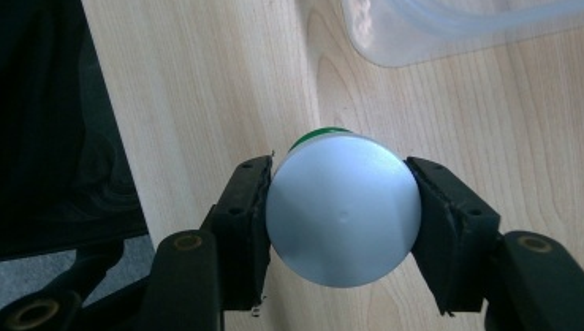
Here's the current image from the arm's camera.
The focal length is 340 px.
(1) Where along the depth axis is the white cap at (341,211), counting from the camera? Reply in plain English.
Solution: The camera is separated from the white cap at (341,211) by 0.083 metres.
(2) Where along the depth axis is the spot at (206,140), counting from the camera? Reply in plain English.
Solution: The camera is separated from the spot at (206,140) by 0.217 metres.
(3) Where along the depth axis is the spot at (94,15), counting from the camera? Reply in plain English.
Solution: The camera is separated from the spot at (94,15) by 0.210 metres.
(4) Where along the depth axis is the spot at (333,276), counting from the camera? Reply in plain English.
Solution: The camera is separated from the spot at (333,276) by 0.085 metres.
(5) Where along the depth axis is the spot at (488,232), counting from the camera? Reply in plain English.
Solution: The camera is separated from the spot at (488,232) by 0.068 metres.
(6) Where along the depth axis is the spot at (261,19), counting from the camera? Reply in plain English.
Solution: The camera is separated from the spot at (261,19) by 0.209 metres.
